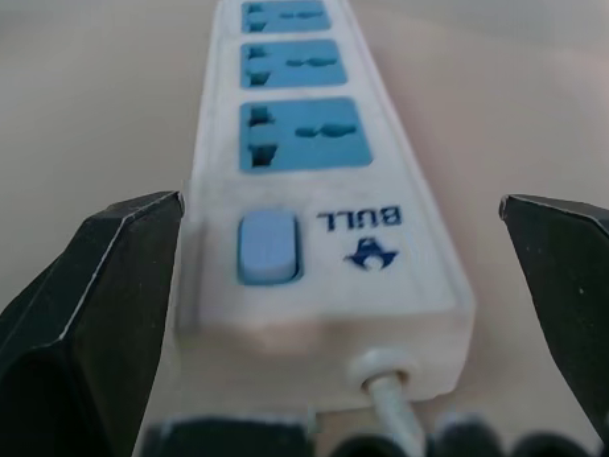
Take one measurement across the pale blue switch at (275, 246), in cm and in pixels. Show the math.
Physical size ≈ 1.2 cm
Edges: (238, 246), (297, 246)
Apparent size = 297 - 238 = 59 px
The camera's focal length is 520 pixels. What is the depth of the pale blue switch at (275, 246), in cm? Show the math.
Distance from the camera = focal length · physical size / apparent size = 520 · 1.2 / 59 = 10.6 cm
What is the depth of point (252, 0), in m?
0.218
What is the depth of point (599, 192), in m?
0.169
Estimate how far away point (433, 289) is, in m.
0.100
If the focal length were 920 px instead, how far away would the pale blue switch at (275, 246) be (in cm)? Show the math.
Distance from the camera = focal length · physical size / apparent size = 920 · 1.2 / 59 = 18.7 cm
